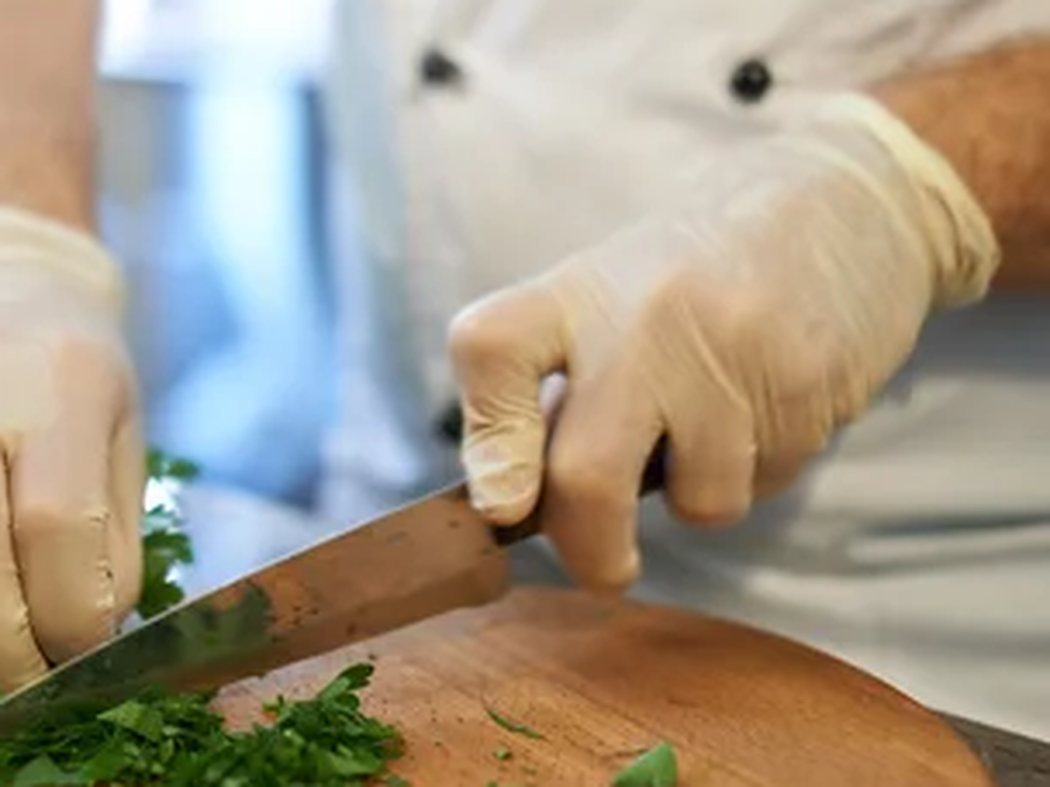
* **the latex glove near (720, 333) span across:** 0.084 m
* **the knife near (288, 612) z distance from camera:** 0.920 m
